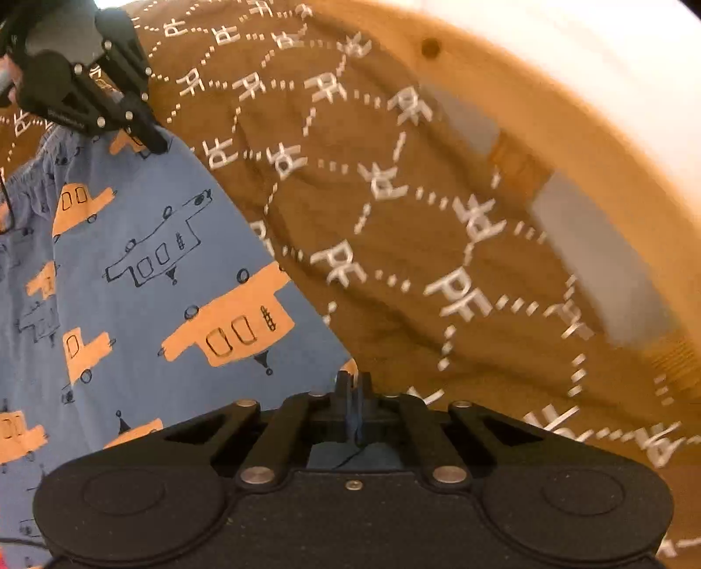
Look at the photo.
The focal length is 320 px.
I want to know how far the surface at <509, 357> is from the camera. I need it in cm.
About 17.7 cm.
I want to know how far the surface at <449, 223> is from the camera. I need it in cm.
About 22.7 cm.
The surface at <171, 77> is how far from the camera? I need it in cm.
About 25.1 cm.
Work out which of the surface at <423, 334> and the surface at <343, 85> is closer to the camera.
The surface at <423, 334>.
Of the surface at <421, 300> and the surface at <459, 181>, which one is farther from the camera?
The surface at <459, 181>.
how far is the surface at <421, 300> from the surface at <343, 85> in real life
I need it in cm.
About 21.4 cm.
